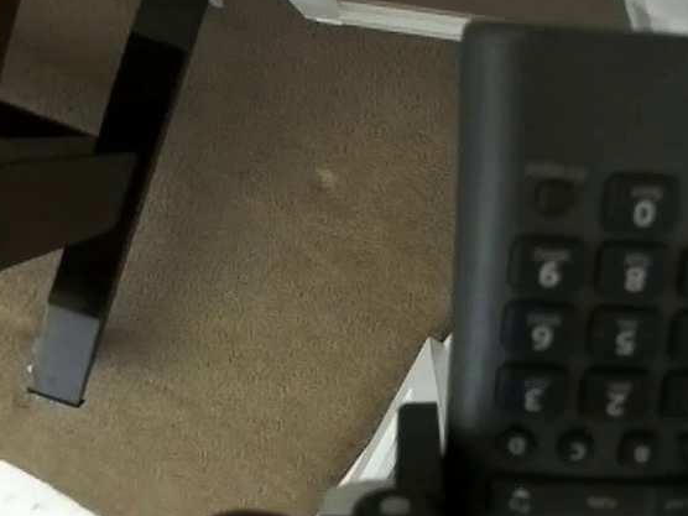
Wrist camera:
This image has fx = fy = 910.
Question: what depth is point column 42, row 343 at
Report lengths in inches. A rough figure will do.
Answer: 48

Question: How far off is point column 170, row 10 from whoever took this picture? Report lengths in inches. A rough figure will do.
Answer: 47

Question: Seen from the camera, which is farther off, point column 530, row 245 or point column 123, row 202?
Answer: point column 123, row 202

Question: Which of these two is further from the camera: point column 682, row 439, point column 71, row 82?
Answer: point column 71, row 82

